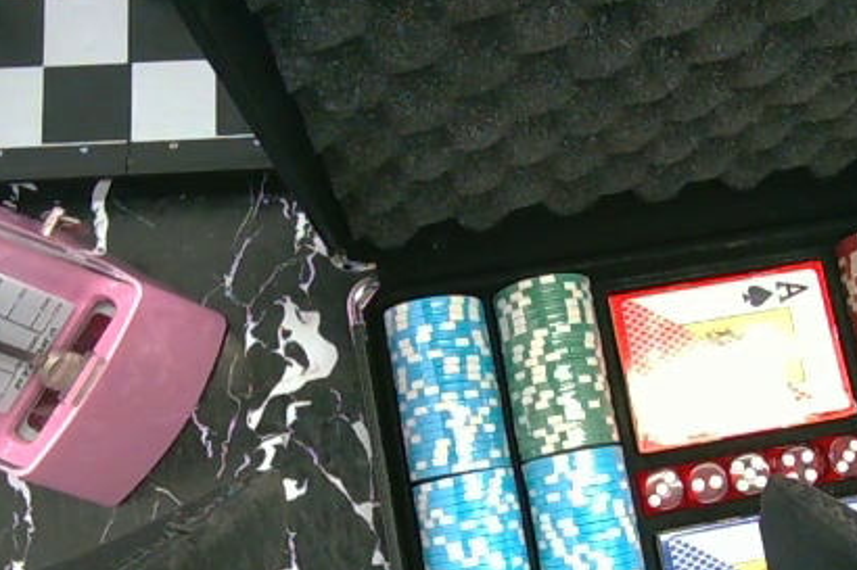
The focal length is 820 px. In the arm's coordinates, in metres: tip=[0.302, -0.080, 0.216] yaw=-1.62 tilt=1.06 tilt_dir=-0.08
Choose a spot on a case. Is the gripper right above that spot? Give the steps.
Case: pixel (628, 243)
Spot straight below the gripper: (502, 525)
Error right in the picture ≈ 0.049 m
Error up in the picture ≈ 0.112 m
Picture right, in the arm's axes = (cos(yaw), sin(yaw)) = (cos(-1.62), sin(-1.62)) = (-0.049, -0.999)
Picture up, in the arm's axes = (-sin(yaw), cos(yaw)) = (0.999, -0.049)
Move = error right × picture right + error up × picture up = 0.049 × (-0.049, -0.999) + 0.112 × (0.999, -0.049) = (0.109, -0.054) m
Goal = tip + move = (0.302, -0.080) + (0.109, -0.054) = (0.411, -0.134) m
Distance to move = √(0.109² + (-0.054)²) = 0.122 m
Lined up (within 0.02 m)? 0.122 ≥ 0.02, so no
